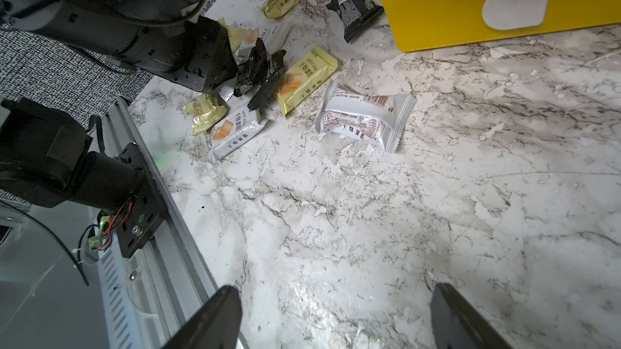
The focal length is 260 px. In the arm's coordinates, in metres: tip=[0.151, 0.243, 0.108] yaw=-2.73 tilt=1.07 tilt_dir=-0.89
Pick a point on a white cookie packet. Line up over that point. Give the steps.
White cookie packet: pixel (363, 117)
Where the gripper would land: (401, 312)
Gap right in the image ≈ -0.011 m
Gap up in the image ≈ 0.140 m
Image right, in the arm's axes = (cos(yaw), sin(yaw)) = (cos(-2.73), sin(-2.73)) = (-0.916, -0.400)
Image up, in the arm's axes = (-sin(yaw), cos(yaw)) = (0.400, -0.916)
Move = gap right * image right + gap up * image up = -0.011 * (-0.916, -0.400) + 0.140 * (0.400, -0.916) = (0.066, -0.124) m
New position = tip + move = (0.151, 0.243) + (0.066, -0.124) = (0.217, 0.119) m
Distance to move = sqrt(0.066^2 + (-0.124)^2) = 0.140 m
Lined up to begin with (within 0.02 m)? 0.140 >= 0.02, so no
